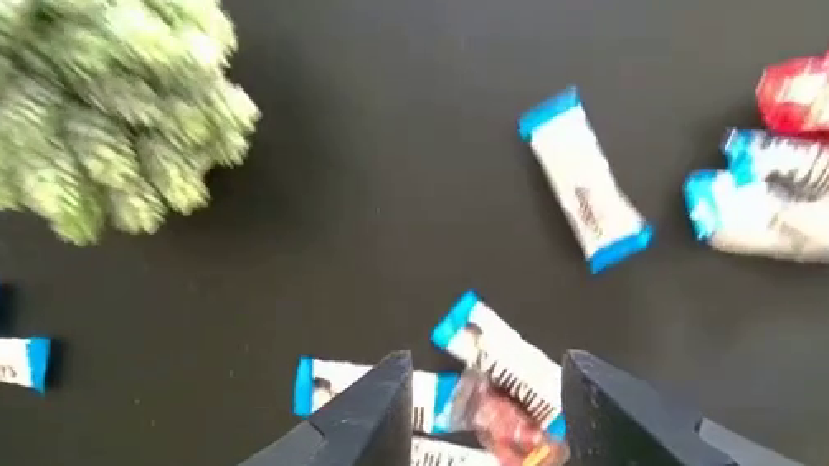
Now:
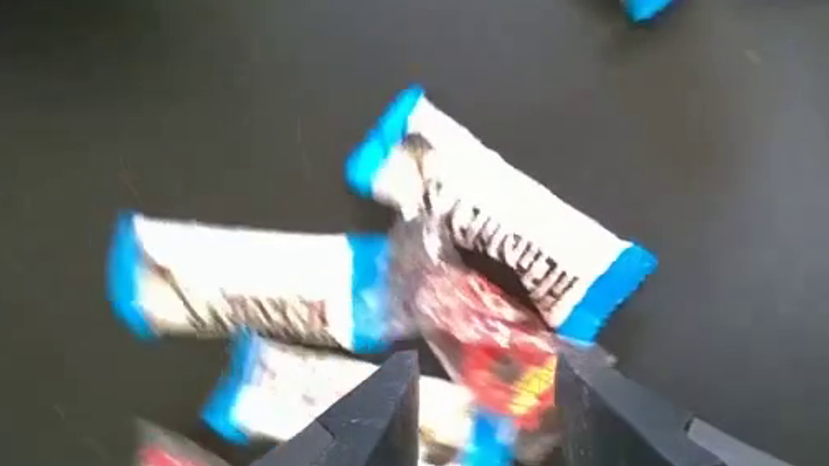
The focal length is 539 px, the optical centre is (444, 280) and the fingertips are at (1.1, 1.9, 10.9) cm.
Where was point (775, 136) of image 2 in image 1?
[665, 332]
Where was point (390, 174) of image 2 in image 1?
[459, 342]
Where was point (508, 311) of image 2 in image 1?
[521, 420]
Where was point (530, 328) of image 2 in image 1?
[532, 429]
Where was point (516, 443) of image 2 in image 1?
out of view
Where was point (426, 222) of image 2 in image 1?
[478, 372]
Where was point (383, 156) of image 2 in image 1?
[454, 330]
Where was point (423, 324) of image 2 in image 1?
[474, 424]
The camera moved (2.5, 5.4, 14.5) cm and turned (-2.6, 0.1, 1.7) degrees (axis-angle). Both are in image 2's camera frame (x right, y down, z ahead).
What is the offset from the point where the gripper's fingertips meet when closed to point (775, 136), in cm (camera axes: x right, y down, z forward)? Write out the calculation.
Same point in image 1: (665, 332)
Lens distortion: small
Corrected for the turn = (665, 332) rotated by (2.6, -0.1, -1.7) degrees = (664, 301)
Parallax in y = 301 − 136 = 165 px
Pixels from centre = 301 − 280 = 21 px
Depth = (focal length × move down − pixels from centre × move ahead) ÷ parallax = (539 × 5.4 − 21 × 14.5) ÷ 165 = (2910.6 − 304.5) ÷ 165 = 2606.1 ÷ 165 = 15.8 cm
Right of the camera = (x − centre x) × depth ÷ focal length = (775 − 444) × 15.8 ÷ 539 = 9.7 cm
Down from the camera = (y − centre y) × depth ÷ focal length = (136 − 280) × 15.8 ÷ 539 = -4.2 cm
From the fingertips = (right, down, depth) − fingertips = (9.7, -4.2, 15.8) − (1.1, 1.9, 10.9) = (8.6, -6.1, 4.9) cm
Would closing now pinch that exact spot? no
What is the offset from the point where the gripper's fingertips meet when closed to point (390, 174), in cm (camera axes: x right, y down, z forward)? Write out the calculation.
Same point in image 1: (459, 342)
Lens distortion: small
Corrected for the turn = (459, 342) rotated by (2.6, -0.1, -1.7) degrees = (459, 317)
Parallax in y = 317 − 174 = 143 px
Pixels from centre = 317 − 280 = 37 px
Depth = (focal length × move down − pixels from centre × move ahead) ÷ parallax = (539 × 5.4 − 37 × 14.5) ÷ 143 = (2910.6 − 536.5) ÷ 143 = 2374.1 ÷ 143 = 16.6 cm
Right of the camera = (x − centre x) × depth ÷ focal length = (390 − 444) × 16.6 ÷ 539 = -1.7 cm
Down from the camera = (y − centre y) × depth ÷ focal length = (174 − 280) × 16.6 ÷ 539 = -3.3 cm
From the fingertips = (right, down, depth) − fingertips = (-1.7, -3.3, 16.6) − (1.1, 1.9, 10.9) = (-2.8, -5.2, 5.7) cm
Would closing now pinch that exact spot? no
